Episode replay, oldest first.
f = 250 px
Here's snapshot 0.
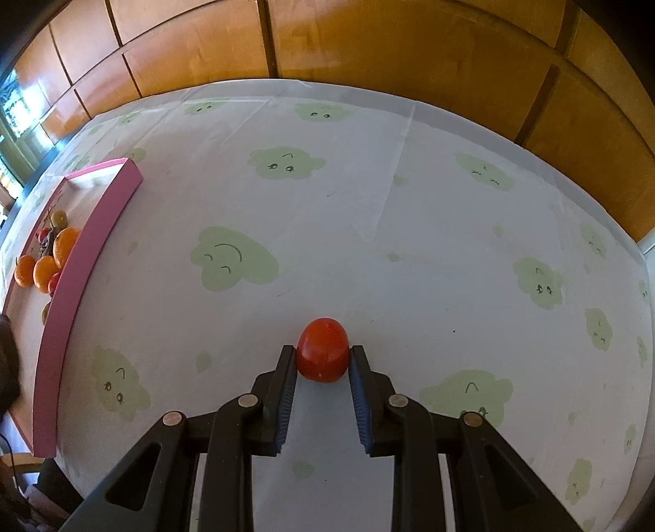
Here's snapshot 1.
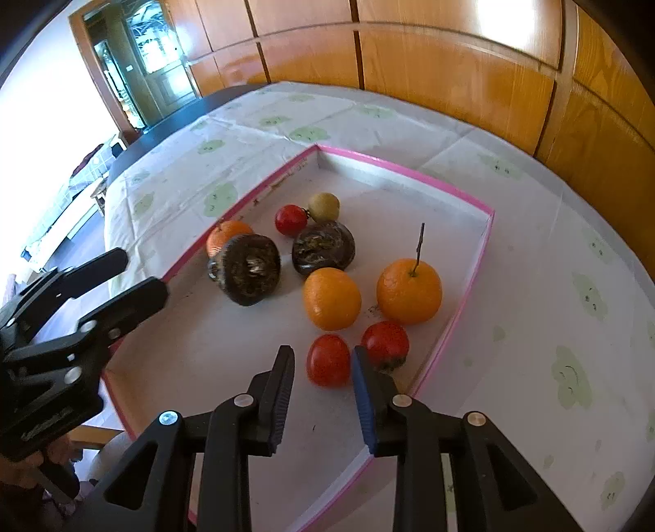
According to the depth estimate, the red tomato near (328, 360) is 132 mm from the camera.
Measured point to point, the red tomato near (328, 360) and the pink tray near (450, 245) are 133 mm apart.
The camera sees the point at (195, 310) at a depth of 184 mm.
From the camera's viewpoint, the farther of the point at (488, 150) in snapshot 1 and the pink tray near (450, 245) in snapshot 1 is the point at (488, 150) in snapshot 1.
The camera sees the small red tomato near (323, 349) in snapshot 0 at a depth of 109 mm.
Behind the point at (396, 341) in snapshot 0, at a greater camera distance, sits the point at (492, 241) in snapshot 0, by 26 mm.
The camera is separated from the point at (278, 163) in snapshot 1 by 276 mm.
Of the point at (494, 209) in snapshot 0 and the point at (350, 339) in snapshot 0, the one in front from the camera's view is the point at (350, 339) in snapshot 0.
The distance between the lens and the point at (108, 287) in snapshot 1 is 223 mm.
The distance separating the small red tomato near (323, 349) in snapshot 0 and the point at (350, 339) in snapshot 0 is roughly 31 mm.
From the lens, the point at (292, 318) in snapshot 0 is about 141 mm away.
